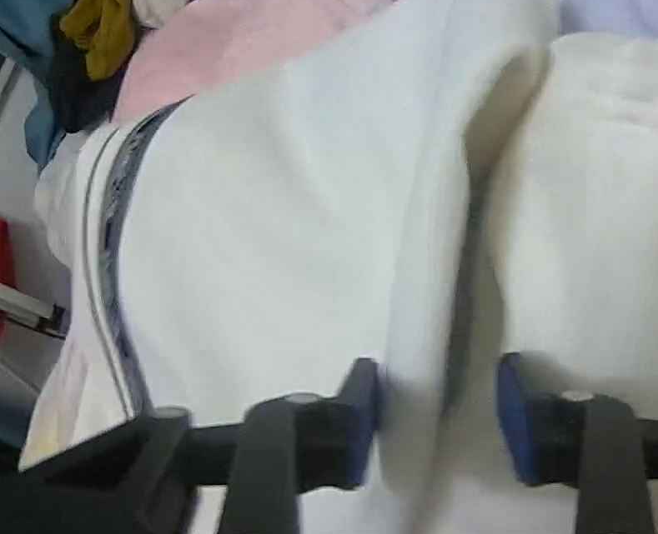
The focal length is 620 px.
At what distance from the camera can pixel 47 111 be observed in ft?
3.878

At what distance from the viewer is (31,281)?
1516 mm

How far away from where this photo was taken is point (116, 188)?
0.301 meters

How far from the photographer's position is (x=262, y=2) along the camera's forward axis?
14.91 inches

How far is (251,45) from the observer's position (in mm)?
363

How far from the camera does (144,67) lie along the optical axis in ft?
1.386

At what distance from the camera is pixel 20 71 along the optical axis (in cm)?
137.3

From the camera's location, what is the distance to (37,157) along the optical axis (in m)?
1.253
